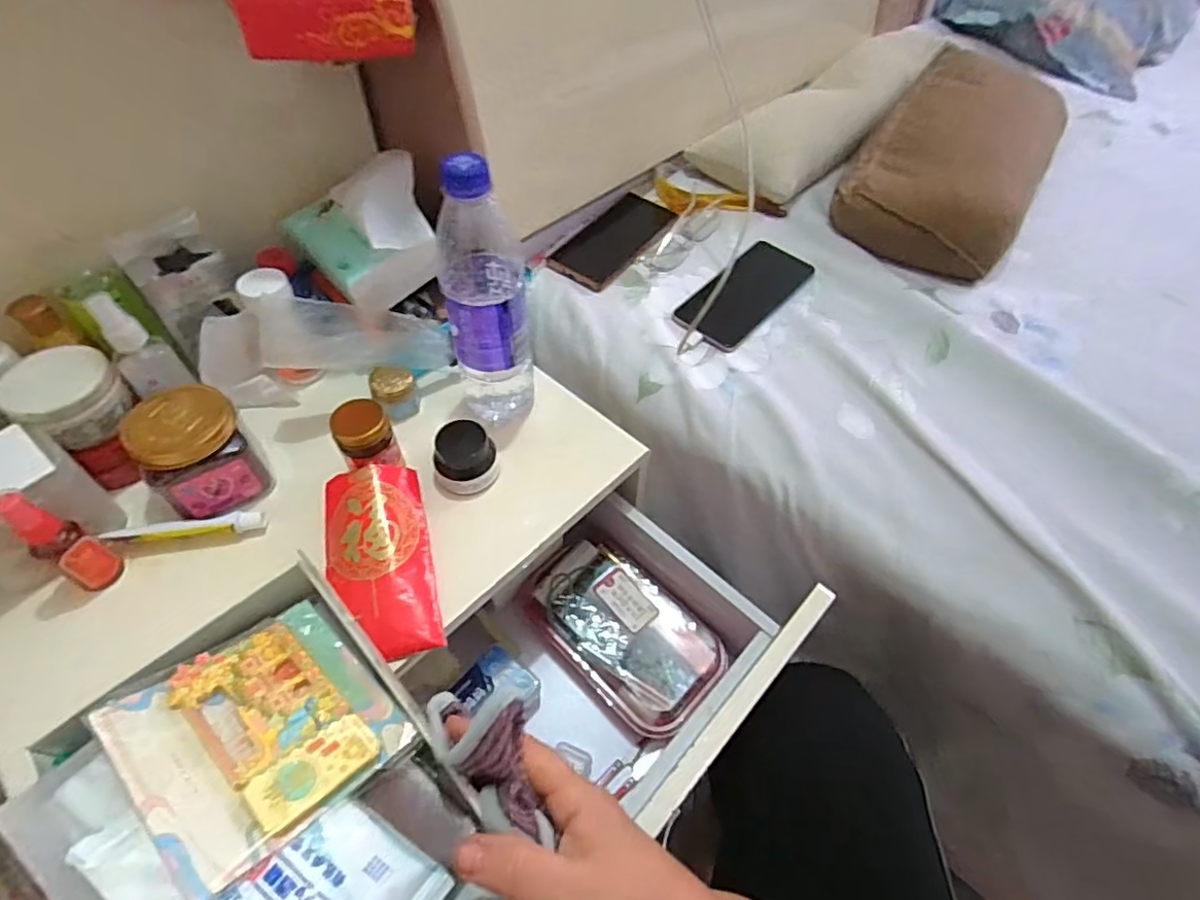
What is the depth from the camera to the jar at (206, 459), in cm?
47.2
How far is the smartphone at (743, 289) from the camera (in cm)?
63.6
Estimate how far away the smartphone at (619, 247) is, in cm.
69.6
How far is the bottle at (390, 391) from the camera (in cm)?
54.8
